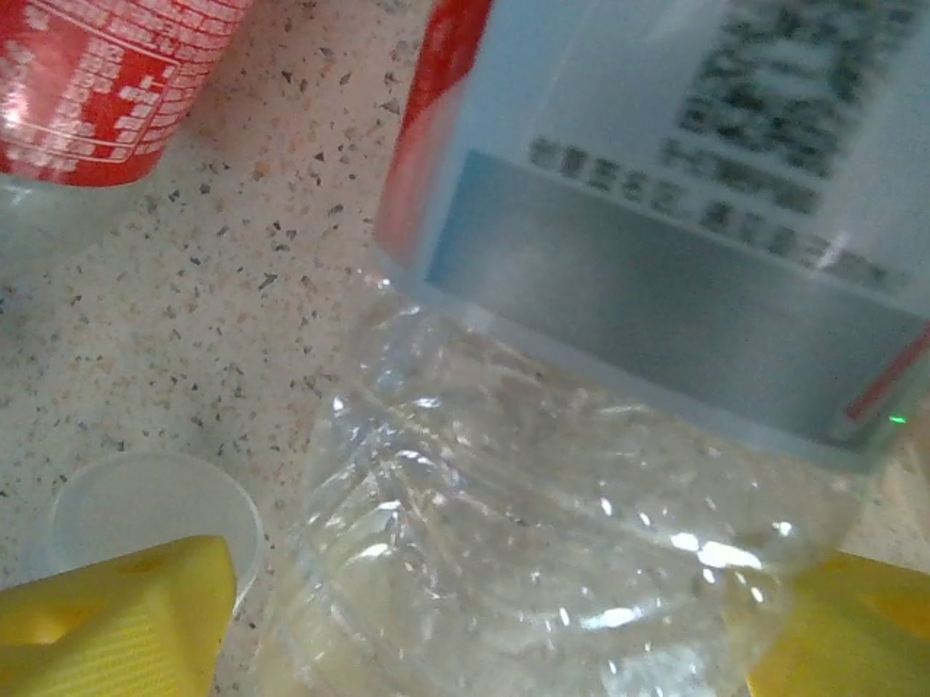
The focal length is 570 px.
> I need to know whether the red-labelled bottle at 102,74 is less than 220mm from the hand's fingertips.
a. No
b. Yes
b.
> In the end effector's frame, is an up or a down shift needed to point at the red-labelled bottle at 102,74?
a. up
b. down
a.
